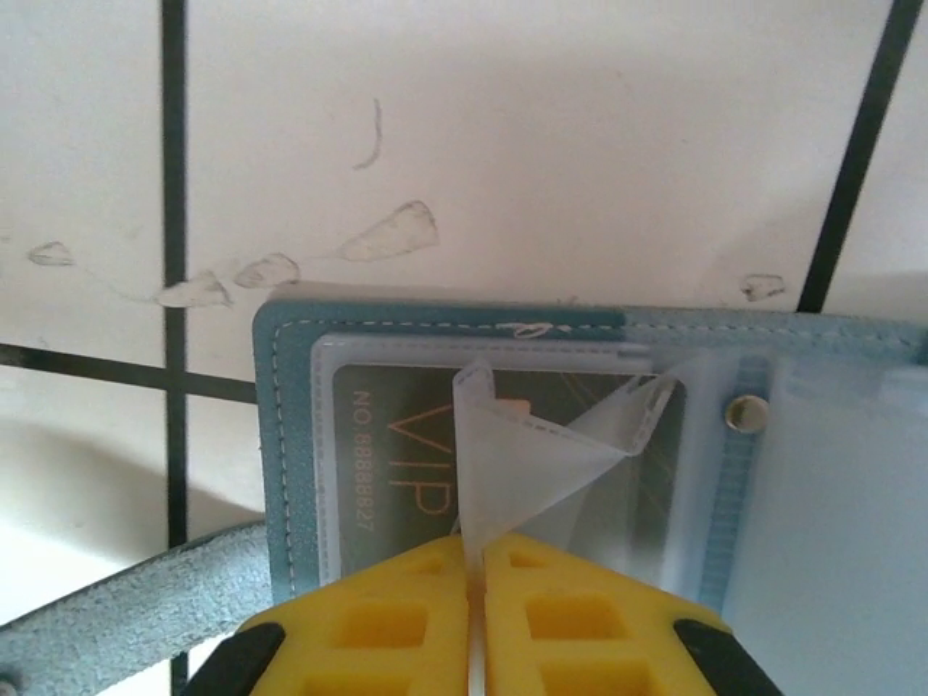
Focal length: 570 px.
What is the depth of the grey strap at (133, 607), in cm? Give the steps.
True span ≈ 1.6 cm
Endpoints: (119, 575), (159, 662)
Apparent span = √((159 − 119)² + (662 − 575)²) = 96 px
Depth = focal length × true span ÷ apparent span = 570 × 1.6 ÷ 96 = 9.5 cm
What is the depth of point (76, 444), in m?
0.102
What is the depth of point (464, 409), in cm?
9.1
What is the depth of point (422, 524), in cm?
9.7
